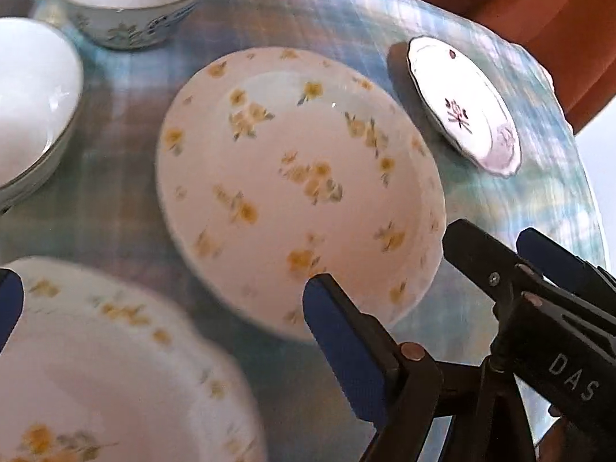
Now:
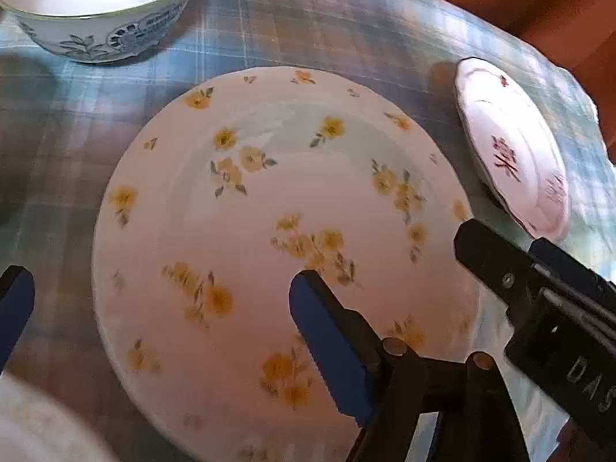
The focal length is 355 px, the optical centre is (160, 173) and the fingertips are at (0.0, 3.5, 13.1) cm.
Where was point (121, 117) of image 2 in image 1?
[151, 89]
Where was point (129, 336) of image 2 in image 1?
[193, 232]
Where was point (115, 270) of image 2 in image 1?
[177, 185]
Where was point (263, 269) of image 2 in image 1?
[275, 191]
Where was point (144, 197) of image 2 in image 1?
[188, 136]
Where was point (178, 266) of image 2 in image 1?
[217, 186]
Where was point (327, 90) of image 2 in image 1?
[307, 62]
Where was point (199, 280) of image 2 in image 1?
[232, 197]
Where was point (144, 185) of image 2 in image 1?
[187, 128]
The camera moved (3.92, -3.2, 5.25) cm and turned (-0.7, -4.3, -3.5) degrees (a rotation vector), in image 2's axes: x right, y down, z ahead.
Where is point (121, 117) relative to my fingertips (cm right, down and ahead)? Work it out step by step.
In image 1: (151, 89)
Lens distortion: small
Without the rotation = (151, 89) rotated by (0.7, 4.3, 3.5) degrees = (183, 85)
Parallax in x = 183 - 121 = 62 px
Pixels from centre = 183 - 160 = 23 px
Depth = (focal length × move right - pixels from centre × move ahead) / parallax = (355 × 3.92 - 23 × 5.25) / 62 = (1391.6 - 120.75) / 62 = 1270.85 / 62 = 20.5 cm
Right of the camera = (x - centre x) × depth / focal length = (121 - 160) × 20.5 / 355 = -2.3 cm
Down from the camera = (y - centre y) × depth / focal length = (117 - 173) × 20.5 / 355 = -3.2 cm
From the fingertips = (right, down, depth) - fingertips = (-2.3, -3.2, 20.5) - (0.0, 3.5, 13.1) = (-2.3, -6.7, 7.4) cm
Between the fingers? no
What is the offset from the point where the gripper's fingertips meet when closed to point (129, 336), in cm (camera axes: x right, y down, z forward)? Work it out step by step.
In image 1: (193, 232)
Lens distortion: too large to triangulate
Depth ≈ 12.1 cm
Right of the camera ≈ -1.2 cm
Down from the camera ≈ 6.0 cm
From the fingertips = (right, down, depth) - fingertips = (-1.2, 6.0, 12.1) - (0.0, 3.5, 13.1) = (-1.2, 2.5, -1.0) cm
Between the fingers? no
